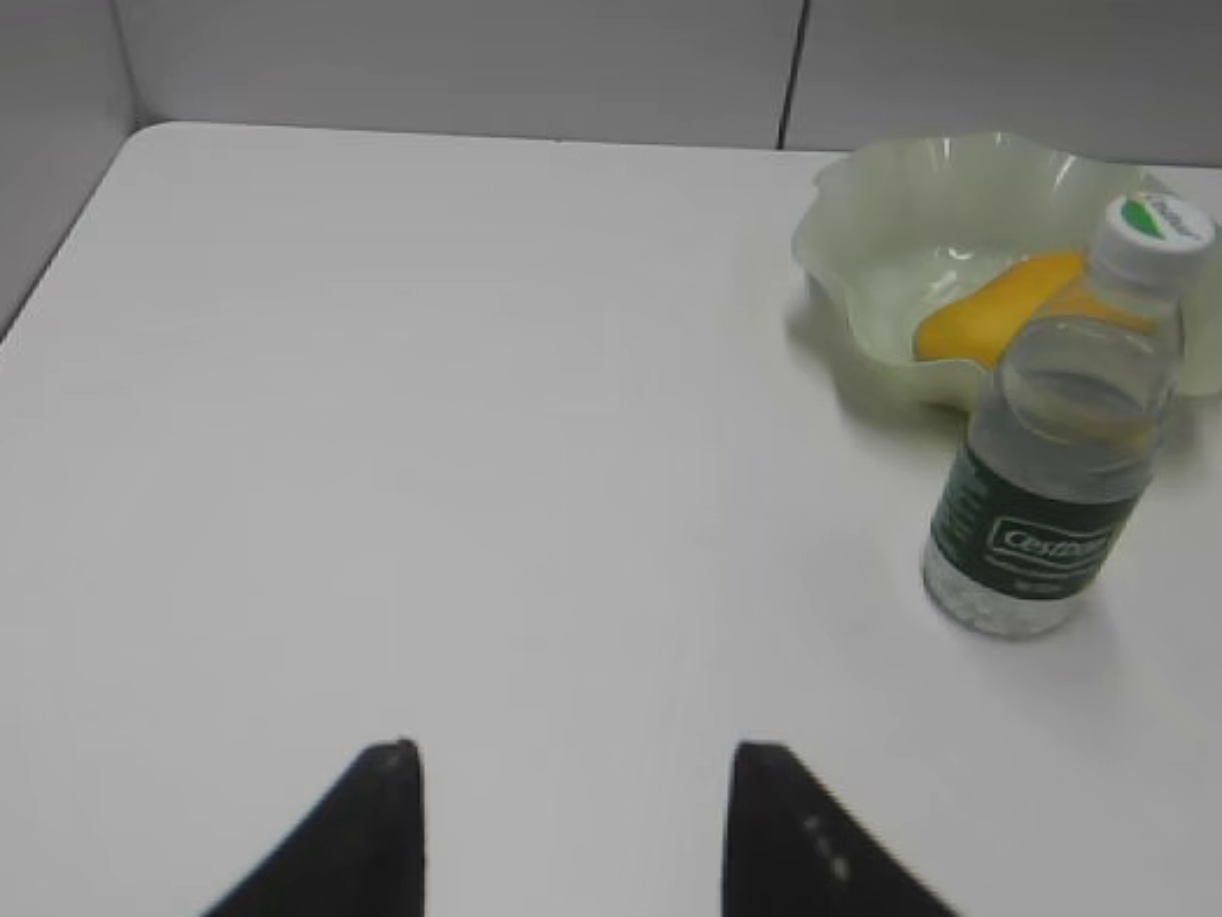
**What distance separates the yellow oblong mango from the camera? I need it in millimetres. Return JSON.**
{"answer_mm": 513}

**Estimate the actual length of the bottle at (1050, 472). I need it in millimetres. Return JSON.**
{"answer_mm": 169}

